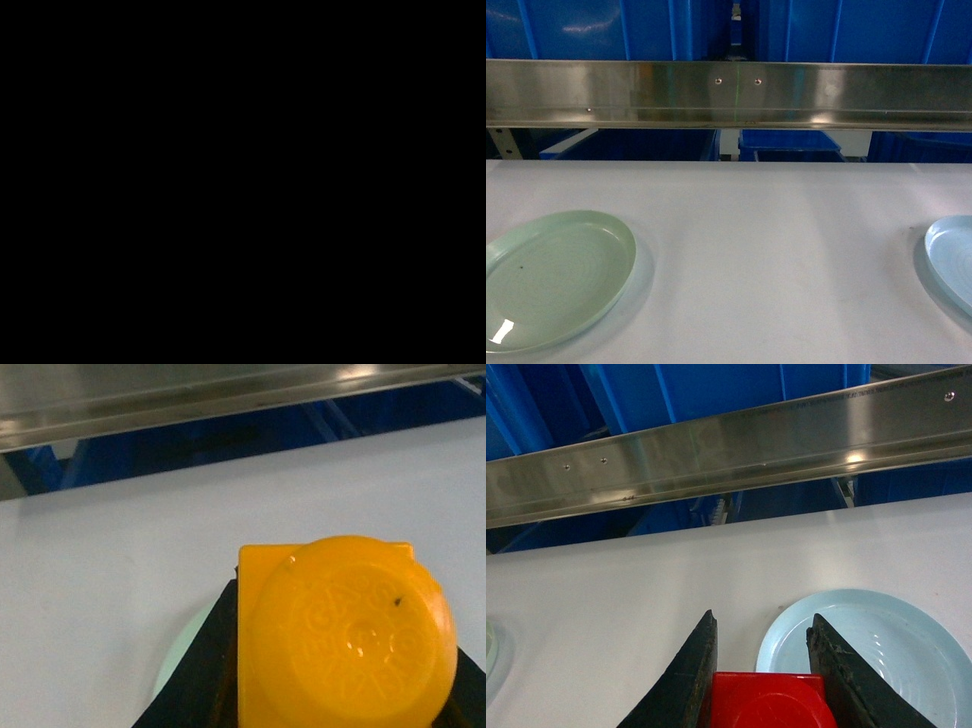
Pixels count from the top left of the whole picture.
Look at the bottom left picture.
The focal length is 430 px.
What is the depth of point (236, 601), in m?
0.082
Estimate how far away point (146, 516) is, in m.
0.403
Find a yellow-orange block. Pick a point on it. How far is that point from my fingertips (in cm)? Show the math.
Where the fingertips would meet: at (307, 598), depth ≈ 10.0 cm
Yellow-orange block: at (346, 645), depth ≈ 5.9 cm
Forward = object depth − fingertip depth = 5.9 − 10.0 = -4.1 cm
Right of the fingertips ≈ 0.2 cm
Down from the fingertips ≈ -0.3 cm
Total distance = √(forward² + right² + down²) = √((-4.1)² + 0.2² + (-0.3)²) = 4.1 cm
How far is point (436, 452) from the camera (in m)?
0.449
